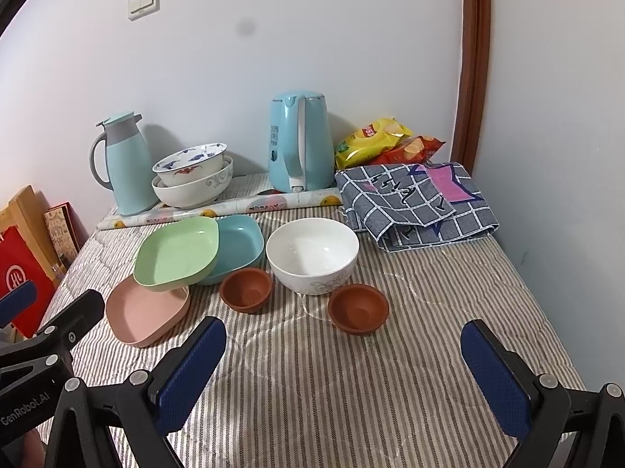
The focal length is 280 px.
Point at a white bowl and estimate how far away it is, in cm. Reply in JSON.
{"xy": [312, 255], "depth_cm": 40.2}
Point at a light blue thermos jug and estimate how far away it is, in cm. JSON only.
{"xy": [289, 144], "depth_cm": 44.1}
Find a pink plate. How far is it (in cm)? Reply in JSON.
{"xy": [140, 316], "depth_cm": 31.6}
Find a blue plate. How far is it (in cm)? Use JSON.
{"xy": [240, 233], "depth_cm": 45.7}
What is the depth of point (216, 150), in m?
0.581
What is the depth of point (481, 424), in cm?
22.0
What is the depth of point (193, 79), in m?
0.500
